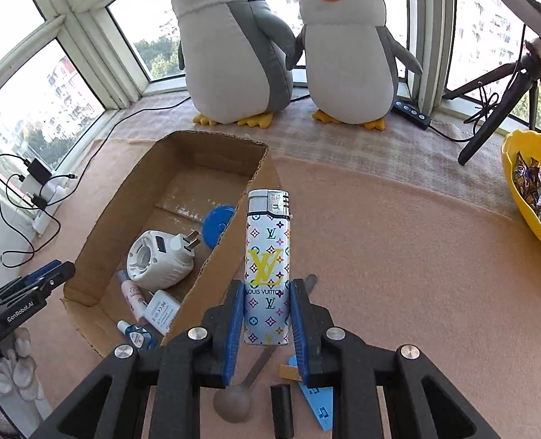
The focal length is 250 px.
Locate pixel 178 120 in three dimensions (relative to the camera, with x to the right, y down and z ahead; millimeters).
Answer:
(-180, -197, 433)

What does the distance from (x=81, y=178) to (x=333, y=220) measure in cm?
54.4

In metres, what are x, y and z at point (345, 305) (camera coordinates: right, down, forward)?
(0.067, 0.076, 0.202)

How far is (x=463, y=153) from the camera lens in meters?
0.235

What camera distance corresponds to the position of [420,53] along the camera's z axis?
0.764ft

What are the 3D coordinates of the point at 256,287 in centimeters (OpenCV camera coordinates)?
(-0.6, 3.1, 11.0)

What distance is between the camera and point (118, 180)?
38.2 cm

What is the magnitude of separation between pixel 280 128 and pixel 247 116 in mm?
57

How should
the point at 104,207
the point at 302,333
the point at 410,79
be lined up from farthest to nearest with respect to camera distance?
the point at 104,207, the point at 410,79, the point at 302,333

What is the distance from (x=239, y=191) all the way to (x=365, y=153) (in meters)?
0.164

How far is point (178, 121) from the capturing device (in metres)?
0.429

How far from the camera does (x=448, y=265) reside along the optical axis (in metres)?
0.192

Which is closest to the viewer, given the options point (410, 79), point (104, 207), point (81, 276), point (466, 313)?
point (466, 313)

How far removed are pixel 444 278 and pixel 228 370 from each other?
0.217m

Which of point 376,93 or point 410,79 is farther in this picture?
point 410,79

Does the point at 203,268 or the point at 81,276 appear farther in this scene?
the point at 81,276

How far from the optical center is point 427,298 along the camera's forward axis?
0.184m

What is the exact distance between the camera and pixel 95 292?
0.807 feet

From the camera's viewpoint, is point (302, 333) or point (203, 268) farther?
point (203, 268)

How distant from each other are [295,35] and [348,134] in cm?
15.5

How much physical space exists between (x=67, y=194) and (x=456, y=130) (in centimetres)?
77.3

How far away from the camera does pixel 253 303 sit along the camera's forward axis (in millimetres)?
108

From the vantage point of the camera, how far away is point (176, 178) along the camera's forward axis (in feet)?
1.069
